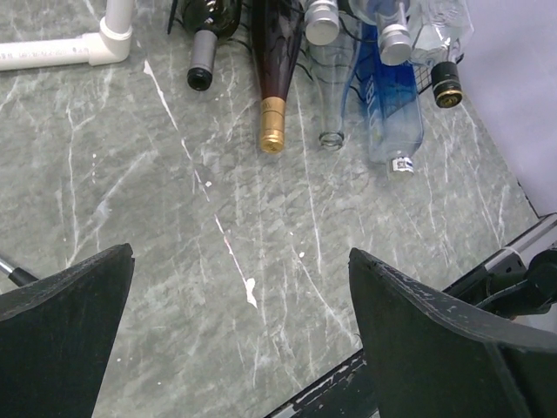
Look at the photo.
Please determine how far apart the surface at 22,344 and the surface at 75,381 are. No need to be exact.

31 mm

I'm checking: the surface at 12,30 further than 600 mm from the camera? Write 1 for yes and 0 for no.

0

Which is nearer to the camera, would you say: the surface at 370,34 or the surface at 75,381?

the surface at 75,381

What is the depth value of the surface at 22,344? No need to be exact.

76 mm

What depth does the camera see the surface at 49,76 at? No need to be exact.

395 mm

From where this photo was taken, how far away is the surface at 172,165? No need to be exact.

428 mm

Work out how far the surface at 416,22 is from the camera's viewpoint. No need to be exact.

467 mm

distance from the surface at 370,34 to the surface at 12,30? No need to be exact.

442 mm

